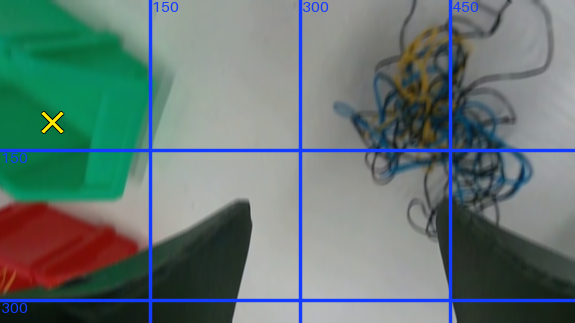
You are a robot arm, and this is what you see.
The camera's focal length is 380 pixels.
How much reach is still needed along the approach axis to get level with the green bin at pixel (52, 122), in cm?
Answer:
roughly 15cm
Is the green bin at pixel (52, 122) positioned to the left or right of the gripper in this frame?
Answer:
left
